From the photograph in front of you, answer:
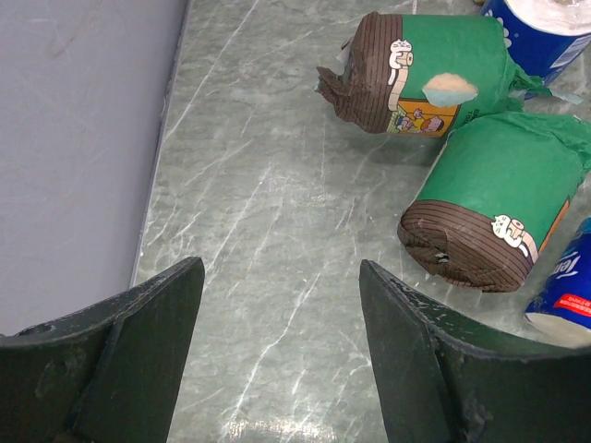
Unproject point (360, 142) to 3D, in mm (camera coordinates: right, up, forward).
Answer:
(75, 92, 408)

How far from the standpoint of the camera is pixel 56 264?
1.031ft

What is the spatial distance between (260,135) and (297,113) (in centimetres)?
5.0

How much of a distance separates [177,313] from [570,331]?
1.069 ft

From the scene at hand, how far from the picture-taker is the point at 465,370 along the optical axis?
6.4cm

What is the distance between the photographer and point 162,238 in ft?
1.326

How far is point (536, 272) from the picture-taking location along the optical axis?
1.198 ft

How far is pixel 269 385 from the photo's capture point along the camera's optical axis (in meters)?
0.365

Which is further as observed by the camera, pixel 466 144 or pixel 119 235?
pixel 119 235

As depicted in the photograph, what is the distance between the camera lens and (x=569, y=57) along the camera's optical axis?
0.331 m

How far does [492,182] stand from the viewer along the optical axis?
0.285 metres

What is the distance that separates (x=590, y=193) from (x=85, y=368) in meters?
0.470

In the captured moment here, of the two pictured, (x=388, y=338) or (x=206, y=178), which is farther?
(x=206, y=178)

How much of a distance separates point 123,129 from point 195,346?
0.242 meters

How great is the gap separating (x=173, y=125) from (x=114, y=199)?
115mm

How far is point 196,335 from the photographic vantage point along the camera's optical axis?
1.248ft

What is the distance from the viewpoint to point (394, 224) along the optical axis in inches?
15.22

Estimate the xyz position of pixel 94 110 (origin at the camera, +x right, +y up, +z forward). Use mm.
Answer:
(-188, 107, 338)

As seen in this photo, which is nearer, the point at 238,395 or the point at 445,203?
the point at 445,203

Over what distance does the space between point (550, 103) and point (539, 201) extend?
0.189 metres

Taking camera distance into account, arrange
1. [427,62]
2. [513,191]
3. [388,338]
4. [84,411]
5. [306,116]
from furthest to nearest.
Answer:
[306,116] → [427,62] → [513,191] → [388,338] → [84,411]

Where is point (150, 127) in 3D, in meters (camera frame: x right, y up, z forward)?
(-0.169, 0.114, 0.425)

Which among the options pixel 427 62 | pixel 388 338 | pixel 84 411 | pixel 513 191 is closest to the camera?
pixel 84 411
